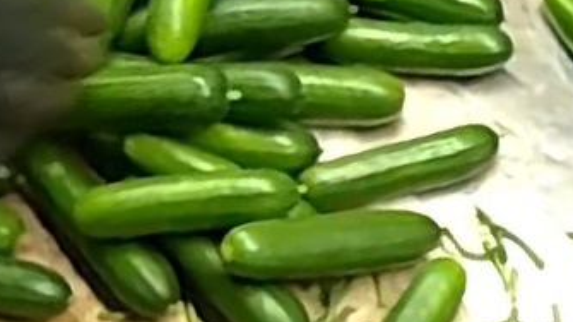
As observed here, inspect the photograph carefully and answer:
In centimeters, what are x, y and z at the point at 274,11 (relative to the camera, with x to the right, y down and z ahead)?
(-0.6, -8.1, 57.8)

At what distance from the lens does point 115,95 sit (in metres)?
0.525

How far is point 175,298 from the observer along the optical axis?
53.0 cm

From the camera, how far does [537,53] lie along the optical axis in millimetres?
631

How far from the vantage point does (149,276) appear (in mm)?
526

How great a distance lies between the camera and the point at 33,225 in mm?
560

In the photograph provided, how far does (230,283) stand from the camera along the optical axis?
0.522 metres

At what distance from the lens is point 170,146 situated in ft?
1.800

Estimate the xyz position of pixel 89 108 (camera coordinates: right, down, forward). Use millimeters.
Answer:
(-94, -25, 526)

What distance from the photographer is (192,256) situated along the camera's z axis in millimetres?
528

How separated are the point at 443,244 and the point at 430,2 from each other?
14.7 centimetres

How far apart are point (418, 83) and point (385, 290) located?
13.2 cm

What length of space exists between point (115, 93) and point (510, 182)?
219 millimetres

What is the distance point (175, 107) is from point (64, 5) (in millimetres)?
76

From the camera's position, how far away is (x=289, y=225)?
1.683ft

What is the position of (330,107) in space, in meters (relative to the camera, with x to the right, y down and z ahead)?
(0.024, -0.029, 0.584)

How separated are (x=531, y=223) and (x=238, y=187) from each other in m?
0.165

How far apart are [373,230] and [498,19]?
0.562ft
